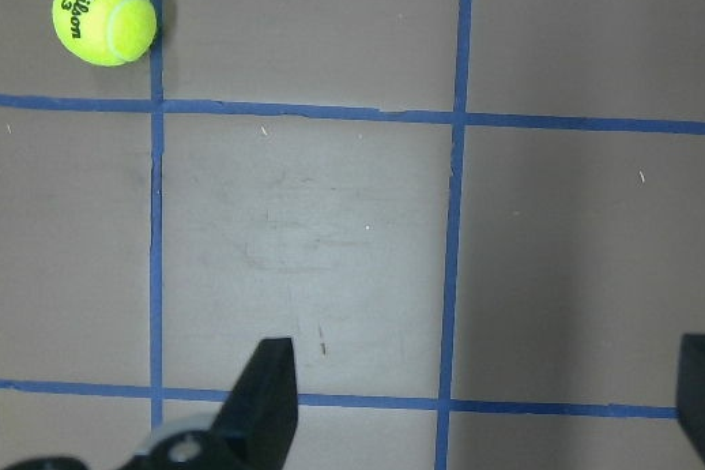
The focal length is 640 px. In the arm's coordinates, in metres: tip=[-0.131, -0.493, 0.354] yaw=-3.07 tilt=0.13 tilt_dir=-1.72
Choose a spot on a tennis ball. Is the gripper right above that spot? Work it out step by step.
Tennis ball: at (106, 17)
Where the gripper would land: (452, 208)
Gap right in the picture ≈ -0.239 m
Gap up in the picture ≈ 0.142 m
Picture right, in the arm's axes = (cos(yaw), sin(yaw)) = (cos(-3.07), sin(-3.07)) = (-0.997, -0.072)
Picture up, in the arm's axes = (-sin(yaw), cos(yaw)) = (0.072, -0.997)
Move = gap right * picture right + gap up * picture up = -0.239 * (-0.997, -0.072) + 0.142 * (0.072, -0.997) = (0.249, -0.124) m
New position = tip + move = (-0.131, -0.493) + (0.249, -0.124) = (0.118, -0.617) m
Distance to move = sqrt(0.249^2 + (-0.124)^2) = 0.278 m
Lined up (within 0.02 m)? 0.278 >= 0.02, so no
